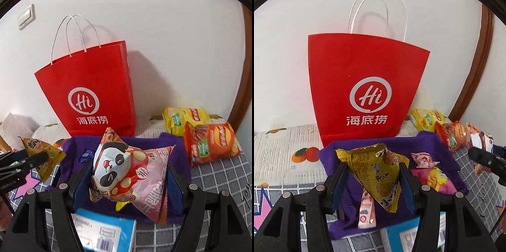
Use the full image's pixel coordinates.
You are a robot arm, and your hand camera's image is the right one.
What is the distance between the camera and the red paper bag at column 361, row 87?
20.6 cm
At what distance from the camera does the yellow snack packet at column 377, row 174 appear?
9.8 cm
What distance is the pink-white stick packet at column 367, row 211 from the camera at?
16.7 cm
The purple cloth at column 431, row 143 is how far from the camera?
35.1 cm
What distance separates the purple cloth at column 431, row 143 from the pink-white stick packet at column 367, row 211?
27.7 cm
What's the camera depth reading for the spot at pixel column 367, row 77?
19.5 cm
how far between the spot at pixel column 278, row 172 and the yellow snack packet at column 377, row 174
27.6 cm
